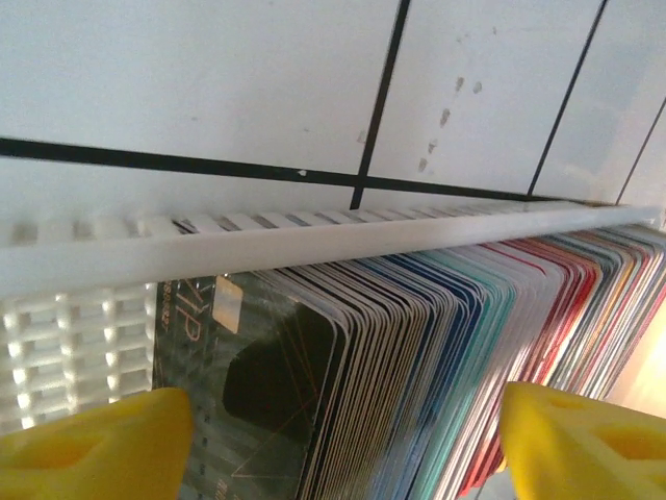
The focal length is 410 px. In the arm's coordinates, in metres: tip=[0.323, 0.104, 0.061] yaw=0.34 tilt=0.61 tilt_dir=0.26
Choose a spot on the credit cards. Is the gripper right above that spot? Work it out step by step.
Credit cards: at (416, 354)
Going straight down, the gripper lands at: (341, 406)
Error right in the picture ≈ 0.013 m
Error up in the picture ≈ 0.015 m
Picture right, in the arm's axes = (cos(yaw), sin(yaw)) = (cos(0.34), sin(0.34)) = (0.943, 0.333)
Picture up, in the arm's axes = (-sin(yaw), cos(yaw)) = (-0.333, 0.943)
Move = error right · picture right + error up · picture up = 0.013 · (0.943, 0.333) + 0.015 · (-0.333, 0.943) = (0.007, 0.018) m
New position = tip + move = (0.323, 0.104) + (0.007, 0.018) = (0.330, 0.122) m
Distance to move = √(0.007² + 0.018²) = 0.019 m
Lined up (within 0.02 m)? 0.019 < 0.02, so yes
